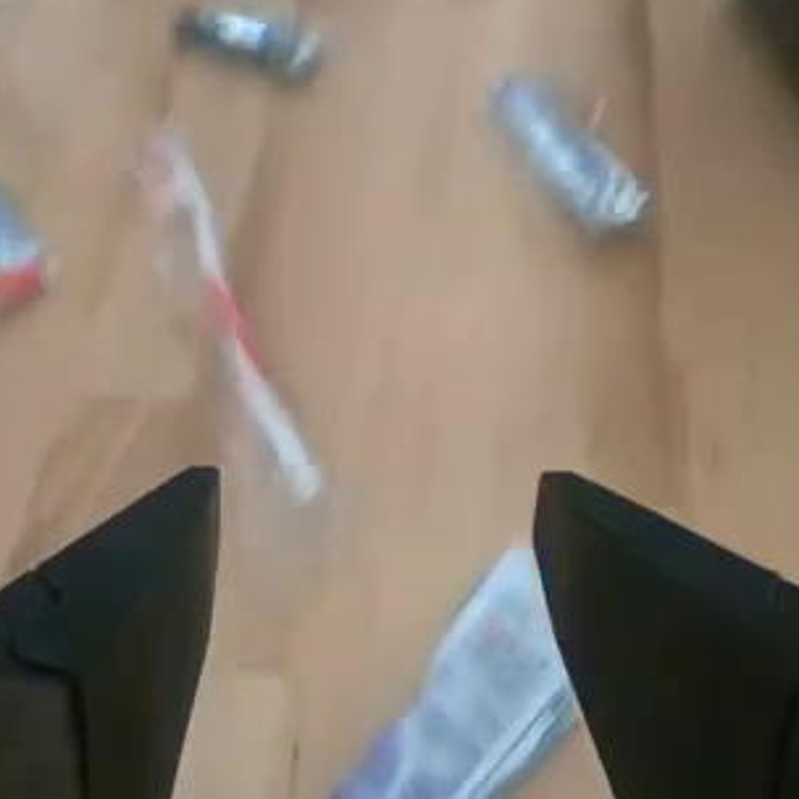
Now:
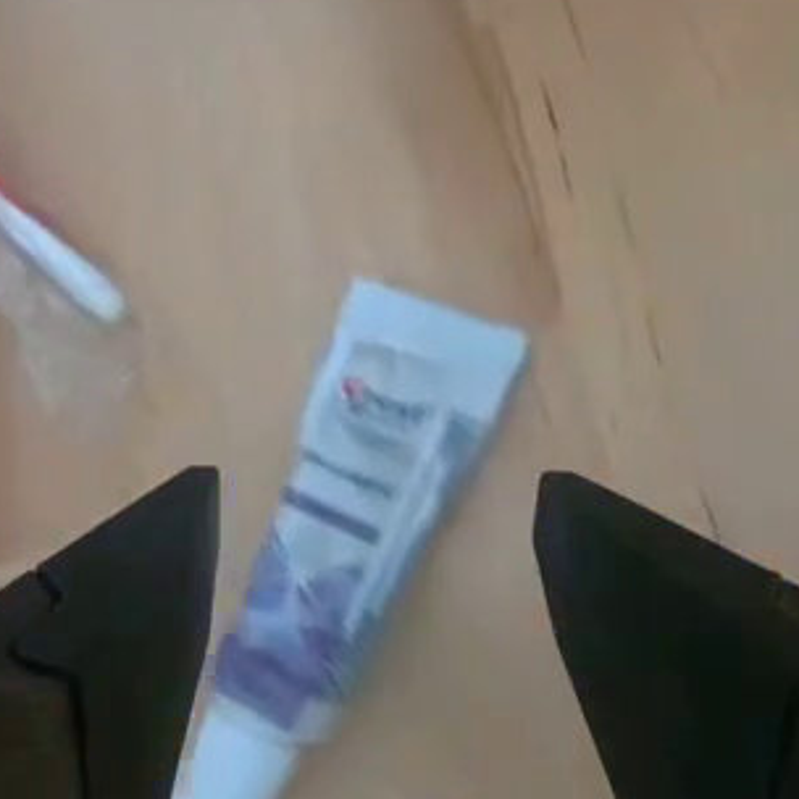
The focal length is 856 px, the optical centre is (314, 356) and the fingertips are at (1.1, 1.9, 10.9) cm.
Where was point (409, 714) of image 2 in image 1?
out of view
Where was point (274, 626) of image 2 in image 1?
out of view
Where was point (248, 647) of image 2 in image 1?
out of view
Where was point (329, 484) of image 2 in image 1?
[454, 702]
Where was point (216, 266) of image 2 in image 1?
[405, 482]
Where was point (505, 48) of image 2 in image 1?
[689, 392]
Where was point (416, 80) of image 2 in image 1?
[607, 393]
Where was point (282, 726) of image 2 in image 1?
out of view
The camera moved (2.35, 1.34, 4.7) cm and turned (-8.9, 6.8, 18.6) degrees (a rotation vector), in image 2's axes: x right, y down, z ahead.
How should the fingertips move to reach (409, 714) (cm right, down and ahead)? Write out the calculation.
Same point in image 1: out of view, so can't triangulate
Estimated depth ~ 15.3 cm
Right of the camera = (x - centre x) * depth / focal length = (409 - 314) * 15.3 / 856 = 1.7 cm
Down from the camera = (y - centre y) * depth / focal length = (714 - 356) * 15.3 / 856 = 6.4 cm
From the fingertips = (right, down, depth) - fingertips = (1.7, 6.4, 15.3) - (1.1, 1.9, 10.9) = (0.6, 4.5, 4.4) cm
Would closing now pinch that exact spot? no
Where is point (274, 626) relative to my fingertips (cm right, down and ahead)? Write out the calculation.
Same point in image 1: out of view, so can't triangulate
Estimated depth ~ 14.6 cm
Right of the camera = (x - centre x) * depth / focal length = (274 - 314) * 14.6 / 856 = -0.7 cm
Down from the camera = (y - centre y) * depth / focal length = (626 - 356) * 14.6 / 856 = 4.6 cm
From the fingertips = (right, down, depth) - fingertips = (-0.7, 4.6, 14.6) - (1.1, 1.9, 10.9) = (-1.8, 2.7, 3.7) cm
Would closing now pinch that exact spot? no
